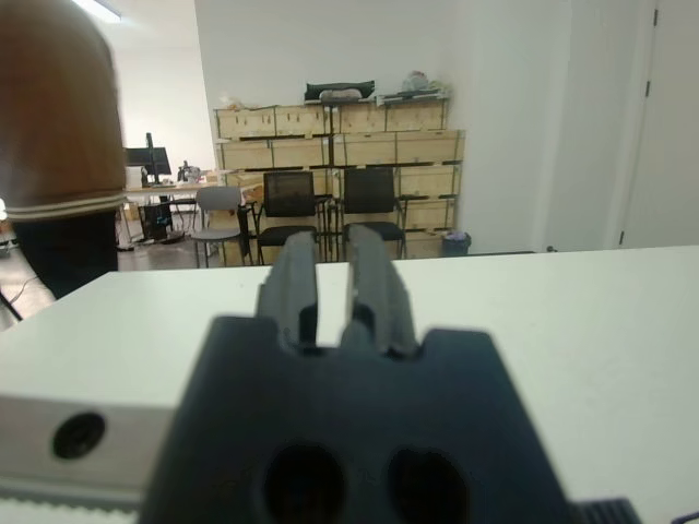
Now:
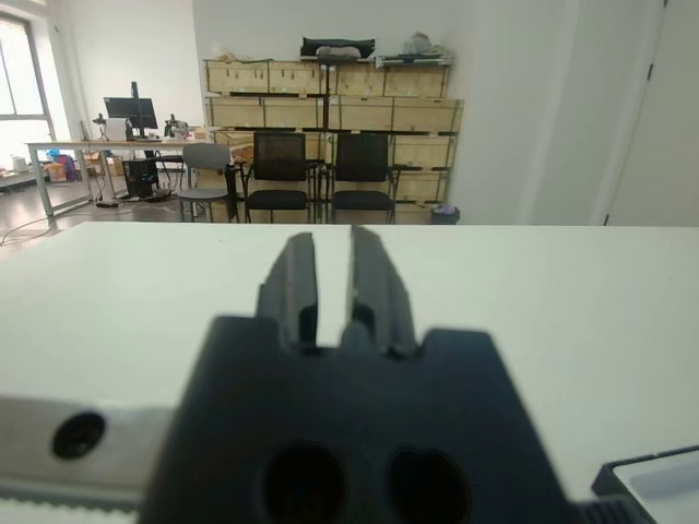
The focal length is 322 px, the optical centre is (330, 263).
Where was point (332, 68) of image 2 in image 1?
[335, 109]
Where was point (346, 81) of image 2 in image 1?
[349, 120]
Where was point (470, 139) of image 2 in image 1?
[474, 166]
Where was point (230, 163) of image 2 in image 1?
[242, 203]
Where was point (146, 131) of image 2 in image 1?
[161, 177]
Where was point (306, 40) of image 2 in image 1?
[309, 86]
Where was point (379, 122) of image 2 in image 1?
[383, 156]
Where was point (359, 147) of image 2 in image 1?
[366, 181]
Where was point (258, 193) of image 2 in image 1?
[269, 230]
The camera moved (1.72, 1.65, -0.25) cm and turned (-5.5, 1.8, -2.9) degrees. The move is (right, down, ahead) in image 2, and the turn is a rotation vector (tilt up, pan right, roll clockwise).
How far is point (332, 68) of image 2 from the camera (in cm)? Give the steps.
Match in image 1: (335, 109)
Lens distortion: small
Corrected for the turn = (335, 109) rotated by (5.5, -1.8, 2.9) degrees = (334, 69)
Disparity in x = 334 - 332 = 2 px, too small to triangulate
Depth by eye ≈ 283.2 cm
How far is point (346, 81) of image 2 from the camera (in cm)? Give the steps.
Match in image 1: (349, 120)
Lens distortion: small
Corrected for the turn = (349, 120) rotated by (5.5, -1.8, 2.9) degrees = (348, 82)
Disparity in x = 348 - 346 = 2 px, too small to triangulate
Depth by eye ≈ 285.3 cm
